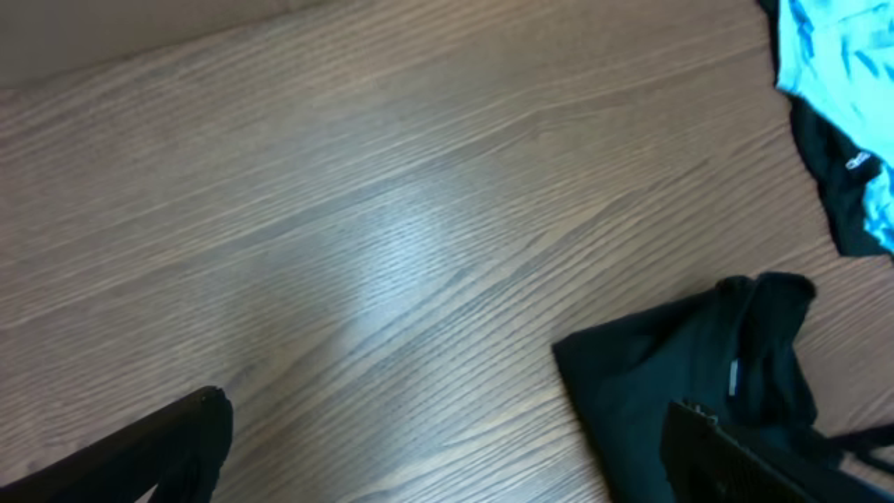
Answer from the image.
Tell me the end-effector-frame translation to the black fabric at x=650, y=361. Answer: Right: 5.9 inches / down: 5.8 inches / forward: 7.6 inches.
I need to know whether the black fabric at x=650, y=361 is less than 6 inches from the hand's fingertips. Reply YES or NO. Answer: NO.
